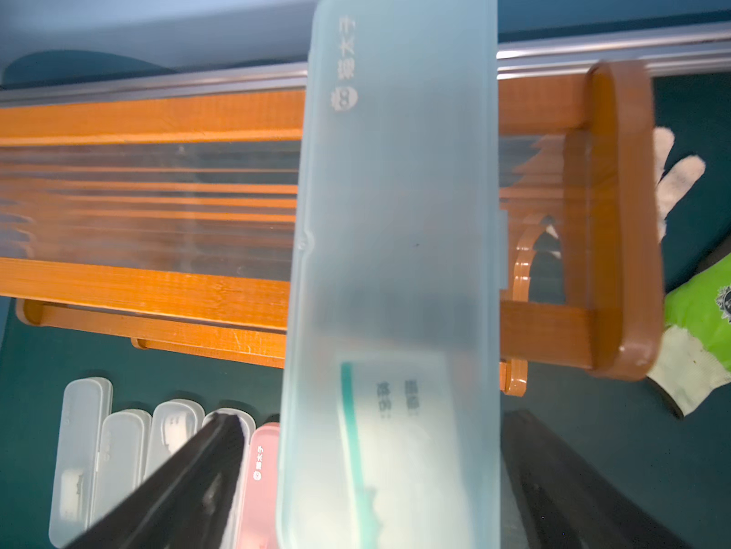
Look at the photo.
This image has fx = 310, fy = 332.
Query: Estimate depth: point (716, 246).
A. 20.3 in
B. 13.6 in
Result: B.
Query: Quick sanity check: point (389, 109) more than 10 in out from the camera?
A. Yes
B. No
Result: B.
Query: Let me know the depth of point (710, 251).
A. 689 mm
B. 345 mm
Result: B.
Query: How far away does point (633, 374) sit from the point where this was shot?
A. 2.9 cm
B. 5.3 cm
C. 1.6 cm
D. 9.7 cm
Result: D.
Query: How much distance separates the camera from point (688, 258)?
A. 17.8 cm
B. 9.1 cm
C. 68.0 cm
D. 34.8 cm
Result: D.
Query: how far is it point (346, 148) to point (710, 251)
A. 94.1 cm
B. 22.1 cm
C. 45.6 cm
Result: C.
